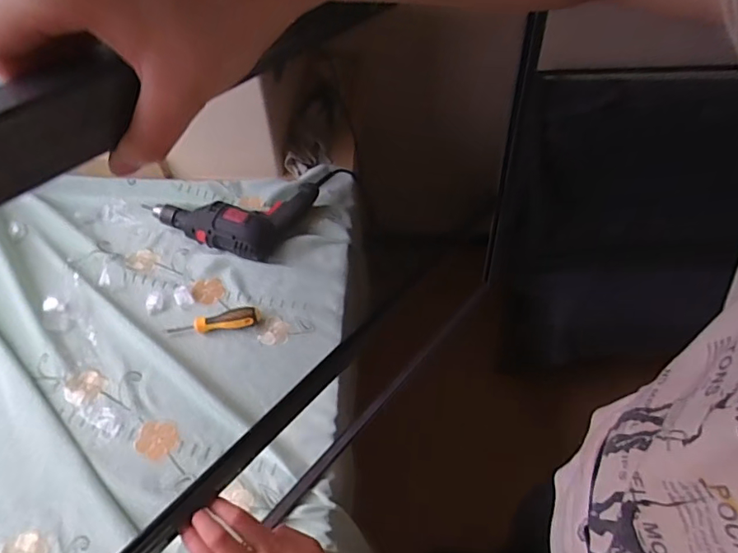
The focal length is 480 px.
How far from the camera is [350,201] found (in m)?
1.016

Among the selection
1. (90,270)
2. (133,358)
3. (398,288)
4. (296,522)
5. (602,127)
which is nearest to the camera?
(296,522)

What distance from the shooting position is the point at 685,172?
4.738 feet

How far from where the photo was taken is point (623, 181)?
4.854 ft

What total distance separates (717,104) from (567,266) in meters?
0.603

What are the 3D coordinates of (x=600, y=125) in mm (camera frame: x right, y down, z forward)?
(675, -442, 1418)

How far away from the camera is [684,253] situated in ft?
4.883

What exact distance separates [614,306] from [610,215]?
11.43 inches

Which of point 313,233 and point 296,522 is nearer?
point 296,522

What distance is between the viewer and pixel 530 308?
1.568 metres

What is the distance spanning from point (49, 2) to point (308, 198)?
75.3 centimetres

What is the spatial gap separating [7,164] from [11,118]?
0.019 m

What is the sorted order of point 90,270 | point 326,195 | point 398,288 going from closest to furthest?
point 90,270, point 326,195, point 398,288

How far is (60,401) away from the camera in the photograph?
0.737 m

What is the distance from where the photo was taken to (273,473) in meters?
0.664

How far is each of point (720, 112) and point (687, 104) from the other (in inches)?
3.83

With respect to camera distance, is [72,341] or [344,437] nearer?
[344,437]

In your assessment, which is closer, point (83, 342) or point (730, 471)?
point (730, 471)

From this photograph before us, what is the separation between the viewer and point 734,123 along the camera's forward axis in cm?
138.8

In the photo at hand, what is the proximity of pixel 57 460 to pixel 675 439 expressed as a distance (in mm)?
745

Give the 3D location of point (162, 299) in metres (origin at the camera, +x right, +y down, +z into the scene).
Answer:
(-0.363, 0.041, 0.850)

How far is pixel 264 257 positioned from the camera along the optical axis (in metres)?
0.889

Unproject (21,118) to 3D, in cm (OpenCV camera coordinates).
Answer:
(-13.7, -6.2, 19.2)
